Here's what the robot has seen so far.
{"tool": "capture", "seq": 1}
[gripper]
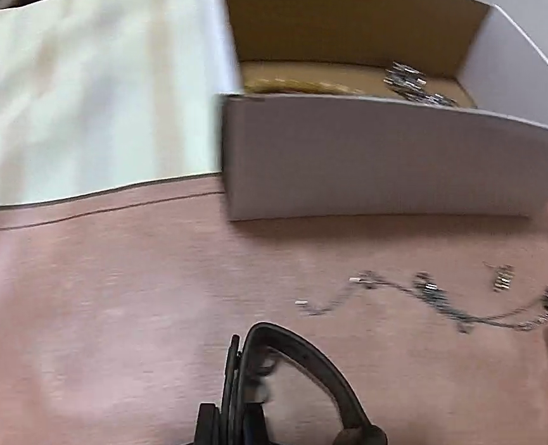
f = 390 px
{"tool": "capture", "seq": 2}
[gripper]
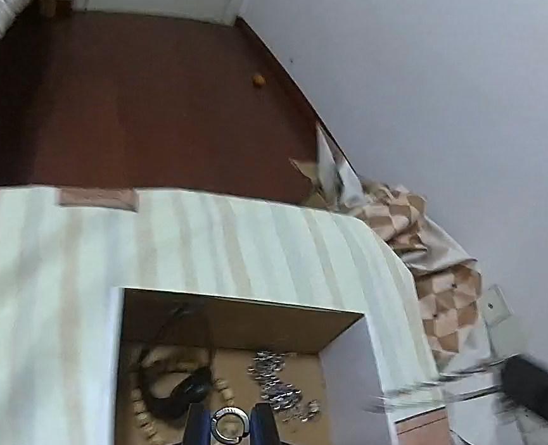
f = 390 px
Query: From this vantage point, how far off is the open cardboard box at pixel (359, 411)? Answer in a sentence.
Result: The distance between the lens and the open cardboard box at pixel (359, 411) is 0.254m.
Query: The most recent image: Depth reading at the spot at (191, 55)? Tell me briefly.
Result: The spot at (191, 55) lies at roughly 1.681m from the camera.
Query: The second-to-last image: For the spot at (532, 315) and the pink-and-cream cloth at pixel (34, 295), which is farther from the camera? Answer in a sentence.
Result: Of the spot at (532, 315) and the pink-and-cream cloth at pixel (34, 295), the one sitting further away is the spot at (532, 315).
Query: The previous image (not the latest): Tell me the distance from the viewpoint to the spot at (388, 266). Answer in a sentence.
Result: By my estimate, the spot at (388, 266) is 0.165m from the camera.
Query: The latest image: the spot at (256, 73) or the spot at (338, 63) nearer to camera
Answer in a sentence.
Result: Of the spot at (256, 73) and the spot at (338, 63), the one in front from the camera's view is the spot at (338, 63).
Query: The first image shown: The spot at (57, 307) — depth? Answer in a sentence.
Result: By my estimate, the spot at (57, 307) is 0.136m from the camera.
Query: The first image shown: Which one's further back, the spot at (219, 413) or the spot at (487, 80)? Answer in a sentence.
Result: Between the spot at (487, 80) and the spot at (219, 413), the one that lies farther from the camera is the spot at (487, 80).
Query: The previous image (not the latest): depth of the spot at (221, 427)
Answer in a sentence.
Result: The distance from the camera to the spot at (221, 427) comes out to 0.101m.
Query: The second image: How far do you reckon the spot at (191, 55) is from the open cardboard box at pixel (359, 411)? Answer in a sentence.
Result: The spot at (191, 55) and the open cardboard box at pixel (359, 411) are 1.756m apart.
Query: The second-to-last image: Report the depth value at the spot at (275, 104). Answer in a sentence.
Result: The distance from the camera to the spot at (275, 104) comes out to 0.112m.
